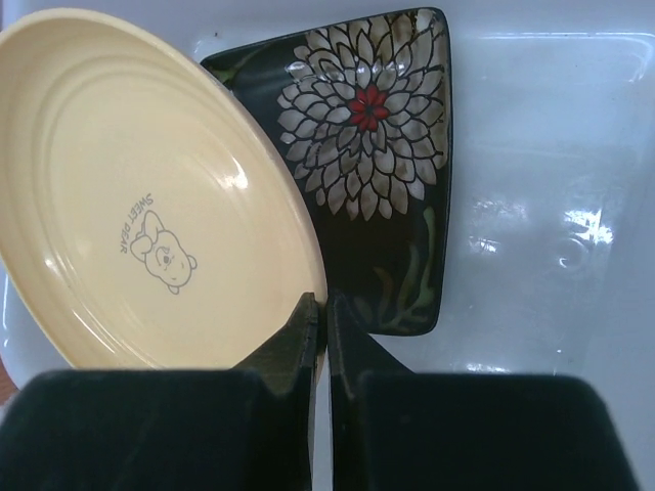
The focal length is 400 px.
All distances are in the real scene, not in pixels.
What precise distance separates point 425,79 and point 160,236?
0.164 metres

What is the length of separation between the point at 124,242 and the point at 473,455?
20.0cm

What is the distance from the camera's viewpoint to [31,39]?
0.147 m

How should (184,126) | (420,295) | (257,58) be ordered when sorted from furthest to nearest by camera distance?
1. (257,58)
2. (420,295)
3. (184,126)

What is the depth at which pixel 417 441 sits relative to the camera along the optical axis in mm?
31

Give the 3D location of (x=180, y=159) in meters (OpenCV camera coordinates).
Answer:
(-0.061, -0.038, 0.166)

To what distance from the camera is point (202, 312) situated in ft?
0.614

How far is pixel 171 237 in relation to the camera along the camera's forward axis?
18.2 cm

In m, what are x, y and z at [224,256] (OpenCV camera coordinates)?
(-0.044, 0.003, 0.173)

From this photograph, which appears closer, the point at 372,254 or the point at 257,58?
the point at 372,254

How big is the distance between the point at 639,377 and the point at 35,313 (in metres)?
0.326

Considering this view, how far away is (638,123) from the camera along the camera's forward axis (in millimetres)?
201

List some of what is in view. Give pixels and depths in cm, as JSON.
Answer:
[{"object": "cream plate", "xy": [155, 205], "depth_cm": 18.0}, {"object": "plastic bin", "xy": [573, 235], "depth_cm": 21.9}]

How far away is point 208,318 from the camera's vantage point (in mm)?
187

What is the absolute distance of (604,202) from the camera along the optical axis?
21.1 centimetres

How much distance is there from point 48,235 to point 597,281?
0.295 meters

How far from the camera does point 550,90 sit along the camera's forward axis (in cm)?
21.8

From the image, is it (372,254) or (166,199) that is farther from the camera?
(372,254)
